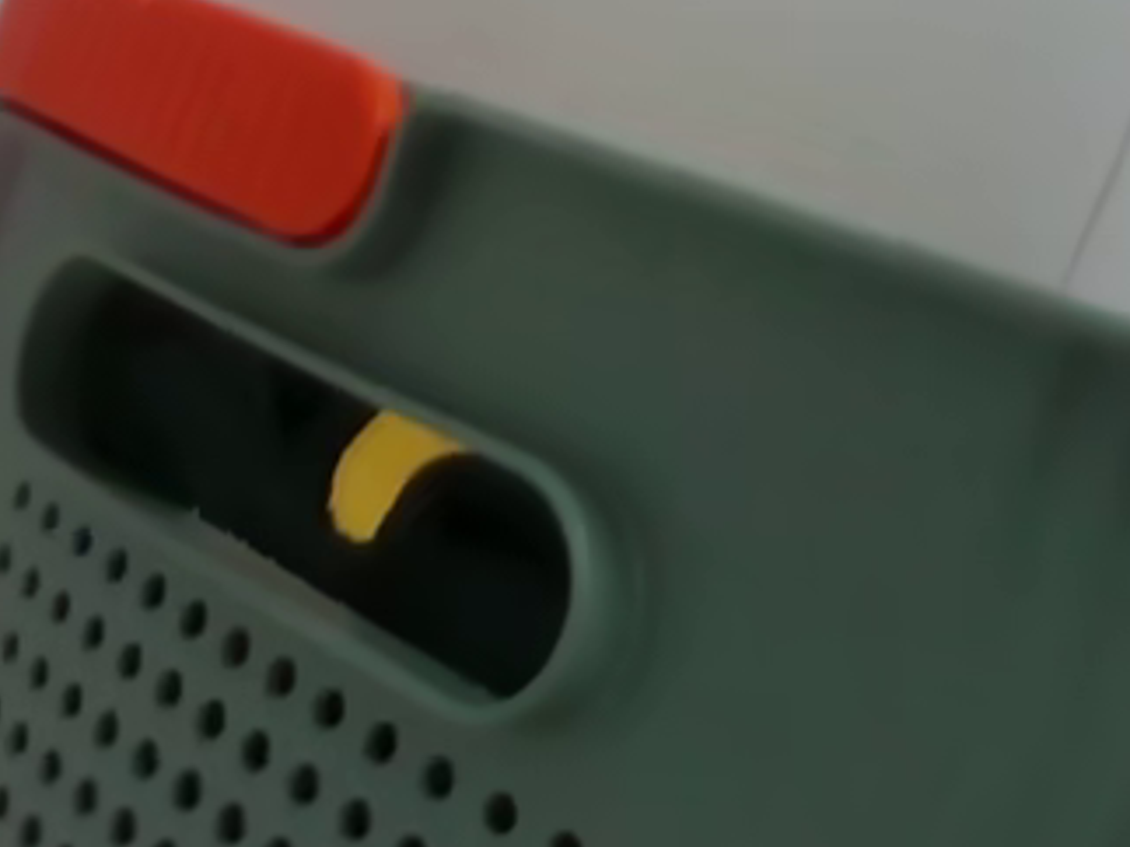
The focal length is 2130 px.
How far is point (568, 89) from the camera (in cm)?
46.6
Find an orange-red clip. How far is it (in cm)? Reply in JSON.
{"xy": [194, 92], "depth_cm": 28.7}
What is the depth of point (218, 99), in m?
0.283
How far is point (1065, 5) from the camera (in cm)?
54.7
